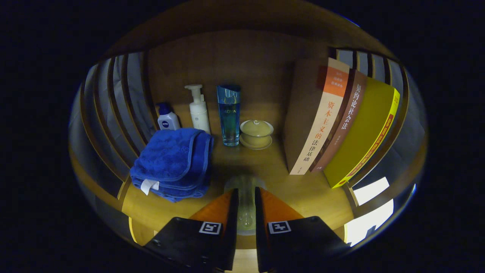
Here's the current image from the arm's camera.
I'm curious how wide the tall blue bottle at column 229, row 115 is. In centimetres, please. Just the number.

4.7

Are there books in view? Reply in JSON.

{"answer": "yes"}

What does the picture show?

A gripper with black and orange fingers faces a wooden shelf holding a blue towel, some bottles, a small bowl and a row of upright books.

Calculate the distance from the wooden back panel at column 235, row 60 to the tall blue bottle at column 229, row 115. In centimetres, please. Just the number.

15.6

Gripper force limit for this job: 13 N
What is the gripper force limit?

13 N

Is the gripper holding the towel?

No, the towel is not in the gripper.

